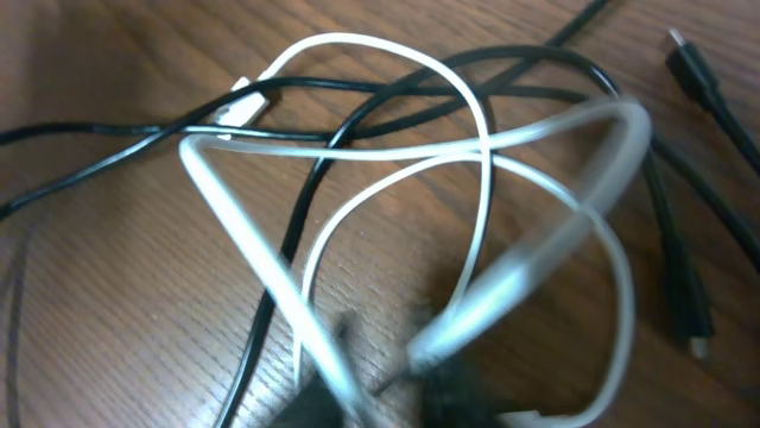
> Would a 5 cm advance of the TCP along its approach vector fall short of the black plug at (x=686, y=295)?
no
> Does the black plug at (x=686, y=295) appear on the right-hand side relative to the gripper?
yes
